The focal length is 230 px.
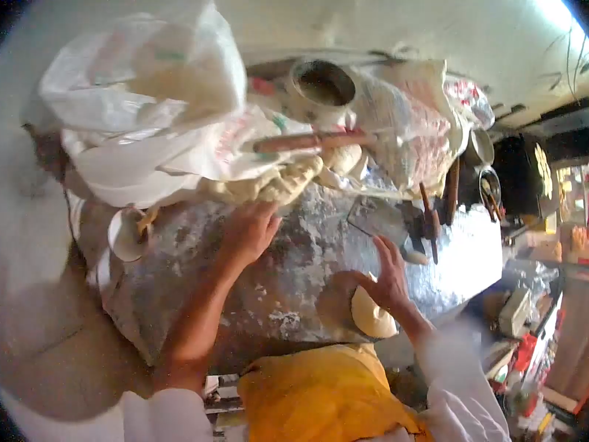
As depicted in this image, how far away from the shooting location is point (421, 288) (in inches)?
23.33

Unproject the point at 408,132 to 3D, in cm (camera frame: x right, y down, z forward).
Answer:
(29.2, -23.0, 49.7)

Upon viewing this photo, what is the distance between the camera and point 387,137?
0.523m

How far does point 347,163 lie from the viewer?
0.536m

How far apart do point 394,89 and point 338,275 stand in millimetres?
498

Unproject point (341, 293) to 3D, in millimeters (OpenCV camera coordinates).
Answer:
(122, 188, 562)

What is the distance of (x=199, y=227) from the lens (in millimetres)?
525

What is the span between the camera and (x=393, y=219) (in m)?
0.593

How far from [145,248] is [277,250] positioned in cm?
33.1

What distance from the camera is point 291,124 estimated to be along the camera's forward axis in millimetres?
483

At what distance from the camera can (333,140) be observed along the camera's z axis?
0.501m

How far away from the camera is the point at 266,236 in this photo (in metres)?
0.414

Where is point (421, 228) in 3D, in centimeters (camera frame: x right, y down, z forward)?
(37.9, 2.2, 59.8)

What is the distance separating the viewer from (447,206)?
24.27 inches

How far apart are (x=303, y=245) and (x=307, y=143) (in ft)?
0.802

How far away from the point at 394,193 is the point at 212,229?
19.49 inches

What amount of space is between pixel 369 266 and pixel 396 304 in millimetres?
185

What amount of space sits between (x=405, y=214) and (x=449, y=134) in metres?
0.268
